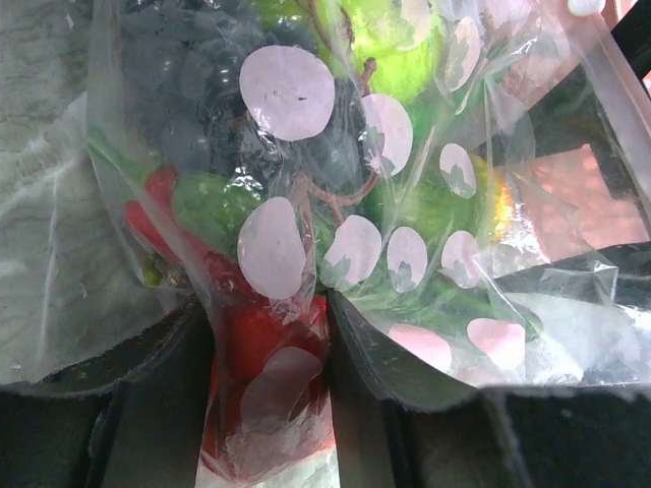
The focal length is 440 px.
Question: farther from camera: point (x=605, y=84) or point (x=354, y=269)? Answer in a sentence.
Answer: From the camera's viewpoint, the farther of point (x=605, y=84) and point (x=354, y=269) is point (x=605, y=84).

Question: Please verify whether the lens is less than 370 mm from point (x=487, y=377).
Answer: Yes.

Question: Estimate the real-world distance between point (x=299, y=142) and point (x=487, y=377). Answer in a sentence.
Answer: The direct distance between point (x=299, y=142) and point (x=487, y=377) works out to 115 mm.

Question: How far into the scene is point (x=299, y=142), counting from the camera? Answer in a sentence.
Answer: From where the picture was taken, point (x=299, y=142) is about 134 mm away.

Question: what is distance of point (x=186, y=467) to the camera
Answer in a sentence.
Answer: Measured from the camera, point (x=186, y=467) is 99 mm away.

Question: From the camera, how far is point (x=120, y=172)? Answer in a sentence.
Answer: The photo places point (x=120, y=172) at a depth of 132 mm.

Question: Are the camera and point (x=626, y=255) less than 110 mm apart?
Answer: No.

